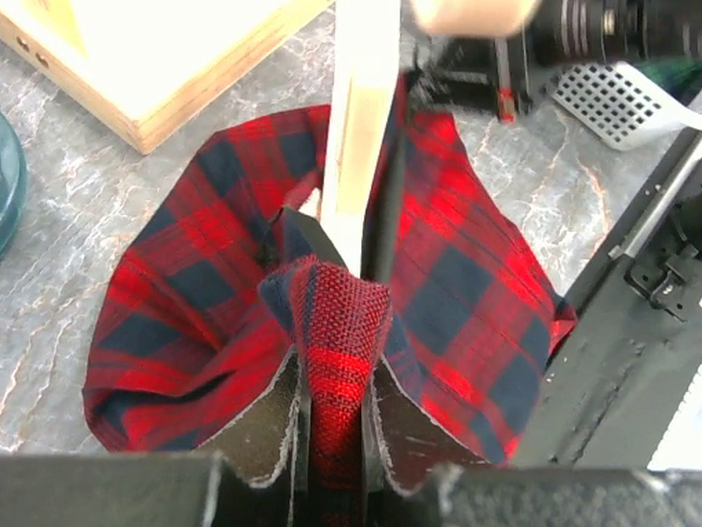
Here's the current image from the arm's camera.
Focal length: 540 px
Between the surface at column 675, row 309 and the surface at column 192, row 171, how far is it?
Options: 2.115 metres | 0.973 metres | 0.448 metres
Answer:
0.448 metres
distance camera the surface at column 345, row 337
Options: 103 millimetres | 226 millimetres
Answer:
103 millimetres
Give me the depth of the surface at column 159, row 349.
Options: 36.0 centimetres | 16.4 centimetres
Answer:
36.0 centimetres
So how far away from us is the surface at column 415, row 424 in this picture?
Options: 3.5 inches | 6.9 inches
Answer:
3.5 inches
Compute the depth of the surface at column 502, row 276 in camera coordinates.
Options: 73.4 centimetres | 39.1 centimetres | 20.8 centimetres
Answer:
39.1 centimetres
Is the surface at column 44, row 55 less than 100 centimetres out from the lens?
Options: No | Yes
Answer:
Yes
